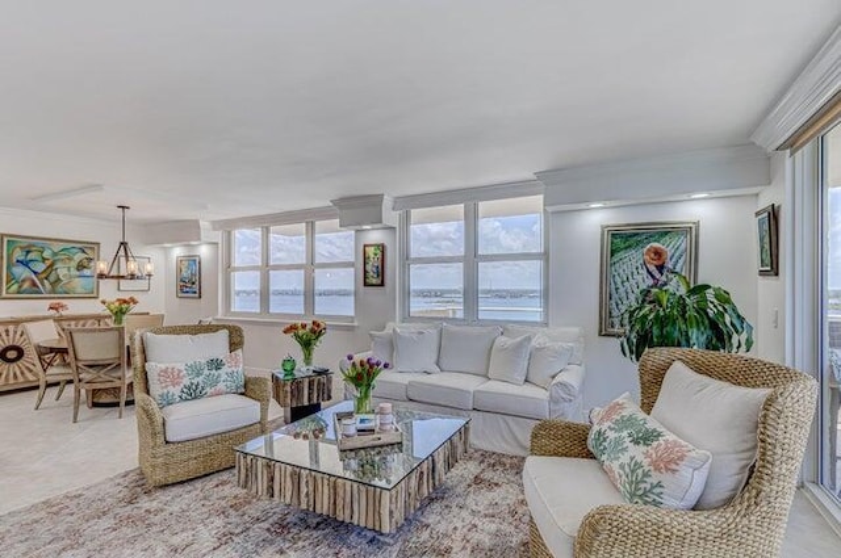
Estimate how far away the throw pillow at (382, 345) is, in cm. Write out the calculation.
Endpoints: (390, 330), (390, 363)
Actual size ≈ 32.7 cm
Size in the image = 363 - 330 = 33 px
Focal length ≈ 440 px
Depth = focal length * actual size / size in the image = 440 * 32.7 / 33 = 436.0 cm
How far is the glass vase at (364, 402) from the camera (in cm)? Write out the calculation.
Endpoints: (363, 387), (363, 414)
Actual size ≈ 17.0 cm
Size in the image = 414 - 387 = 27 px
Depth = focal length * actual size / size in the image = 440 * 17.0 / 27 = 277.0 cm
